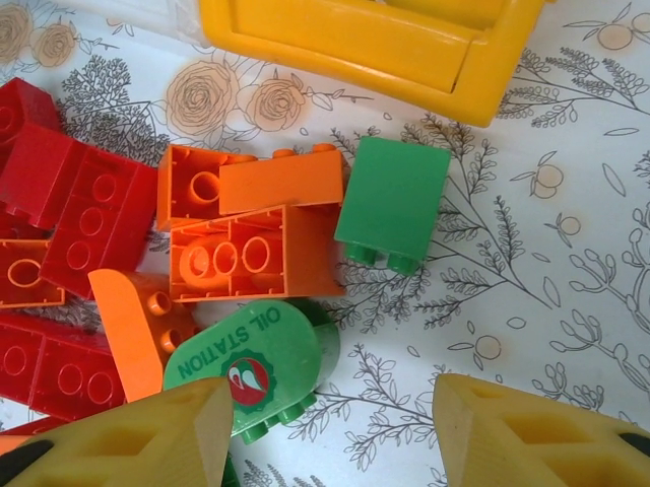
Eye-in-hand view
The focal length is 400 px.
Question: Working leftmost-first in the camera view, which should be grasped before the other, the orange block at (269, 253) or the square green plastic brick at (389, 213)?
Answer: the orange block

Question: Suppose the orange block at (269, 253) stays put and the square green plastic brick at (389, 213) is blown toward it. Would the square green plastic brick at (389, 213) drift to the right in the photo?
Answer: no

